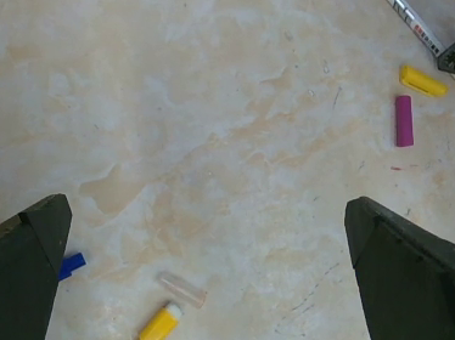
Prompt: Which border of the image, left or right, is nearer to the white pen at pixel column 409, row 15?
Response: right

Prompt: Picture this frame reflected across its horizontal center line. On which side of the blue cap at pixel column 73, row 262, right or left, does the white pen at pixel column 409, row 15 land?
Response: right

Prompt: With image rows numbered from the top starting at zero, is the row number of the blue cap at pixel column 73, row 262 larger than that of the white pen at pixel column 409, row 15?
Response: yes

